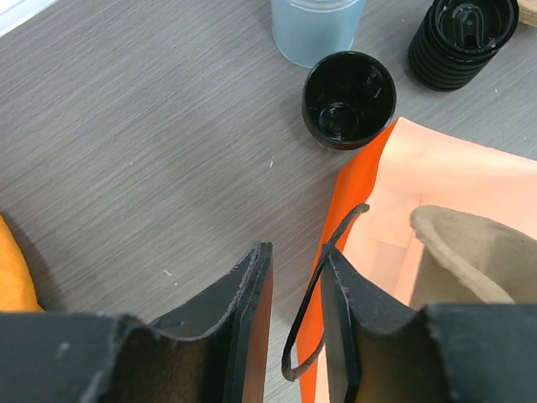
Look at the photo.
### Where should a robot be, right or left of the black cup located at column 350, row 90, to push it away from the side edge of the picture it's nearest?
right

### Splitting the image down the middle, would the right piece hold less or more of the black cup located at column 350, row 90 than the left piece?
more

